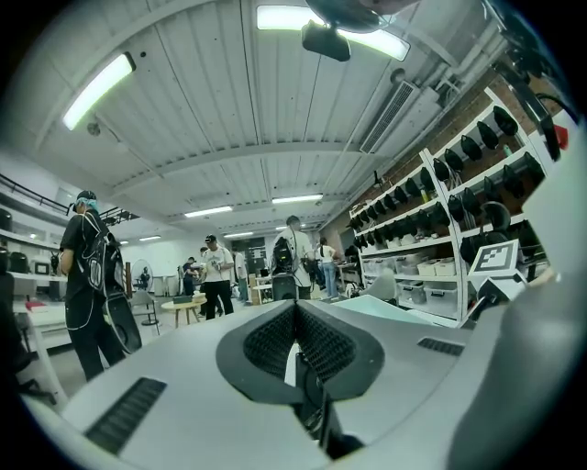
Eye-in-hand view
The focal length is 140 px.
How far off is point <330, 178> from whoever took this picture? 11.2 feet.
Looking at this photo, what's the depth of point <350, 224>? 10.1 feet.
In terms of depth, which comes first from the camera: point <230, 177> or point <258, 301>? Point <230, 177>.
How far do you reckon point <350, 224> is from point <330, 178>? 4.3 feet.
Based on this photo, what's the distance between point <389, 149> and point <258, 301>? 15.9 feet.
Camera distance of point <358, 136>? 6.7 feet.
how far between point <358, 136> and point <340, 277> 12.5 feet.
